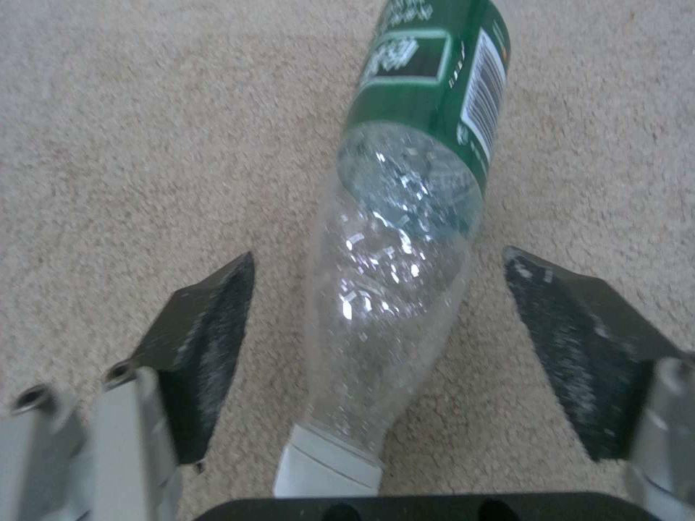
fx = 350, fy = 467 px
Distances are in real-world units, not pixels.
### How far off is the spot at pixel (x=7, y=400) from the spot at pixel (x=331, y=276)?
around 14.9 centimetres

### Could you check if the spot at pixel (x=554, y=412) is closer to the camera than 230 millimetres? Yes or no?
yes

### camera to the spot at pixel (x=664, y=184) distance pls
around 17.6 centimetres

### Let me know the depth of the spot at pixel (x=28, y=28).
around 21.4 centimetres

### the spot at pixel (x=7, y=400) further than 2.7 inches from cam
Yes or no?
yes

